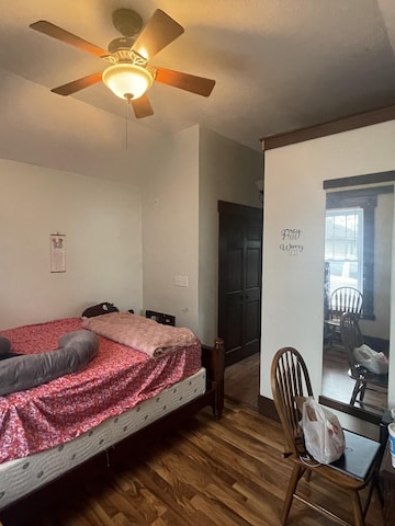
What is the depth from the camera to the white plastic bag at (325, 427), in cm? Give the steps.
Opposite edges: (311, 397), (326, 465)
Real size across the line of sight ≈ 35.6 cm
Apparent size = √((326 - 311)² + (465 - 397)²) = 70 px
Focal length ≈ 290 px
Distance = focal length · real size / apparent size = 290 · 35.6 / 70 = 147.5 cm
